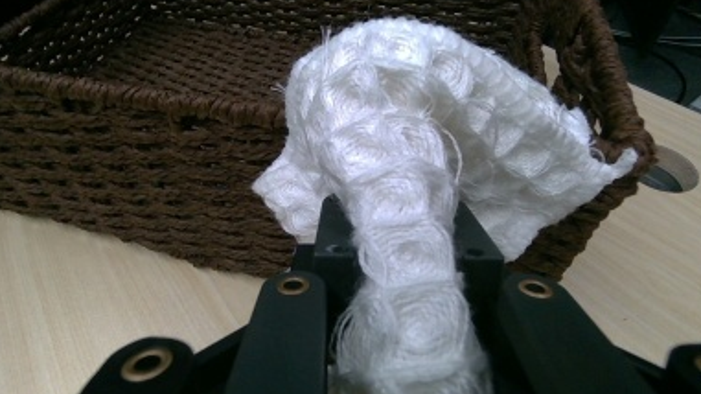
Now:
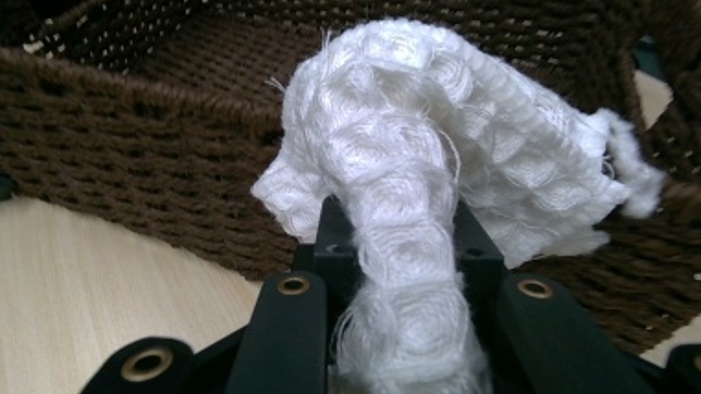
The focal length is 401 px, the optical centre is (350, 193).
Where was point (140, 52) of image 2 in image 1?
[90, 60]
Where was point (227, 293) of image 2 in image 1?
[176, 281]
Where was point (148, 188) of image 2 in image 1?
[89, 183]
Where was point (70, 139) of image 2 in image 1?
[9, 140]
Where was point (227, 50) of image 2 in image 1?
[177, 54]
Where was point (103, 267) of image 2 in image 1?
[56, 266]
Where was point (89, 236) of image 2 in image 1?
[41, 238]
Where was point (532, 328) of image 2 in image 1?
on the gripper
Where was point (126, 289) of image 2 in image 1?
[78, 285]
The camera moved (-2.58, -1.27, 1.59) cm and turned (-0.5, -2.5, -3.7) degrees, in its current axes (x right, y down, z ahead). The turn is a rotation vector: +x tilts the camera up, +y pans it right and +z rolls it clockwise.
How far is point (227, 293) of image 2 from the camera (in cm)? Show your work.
Same point in image 1: (176, 281)
Lens distortion: small
With the camera's turn undone = (176, 281) rotated by (0.5, 2.5, 3.7) degrees = (192, 265)
Disparity in x = 192 − 227 = -35 px
Pixels from centre = 192 − 350 = -158 px
Depth = (focal length × move right − pixels from centre × move ahead) / disparity = (401 × (-2.58) − (-158) × 1.59) / (-35) = (-1034.58 − (-251.22)) / (-35) = -783.36 / (-35) = 22.4 cm
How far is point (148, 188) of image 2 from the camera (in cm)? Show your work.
Same point in image 1: (89, 183)
Lens distortion: small
With the camera's turn undone = (89, 183) rotated by (0.5, 2.5, 3.7) degrees = (114, 164)
Disparity in x = 114 − 148 = -34 px
Pixels from centre = 114 − 350 = -236 px
Depth = (focal length × move right − pixels from centre × move ahead) / disparity = (401 × (-2.58) − (-236) × 1.59) / (-34) = (-1034.58 − (-375.24)) / (-34) = -659.34 / (-34) = 19.4 cm
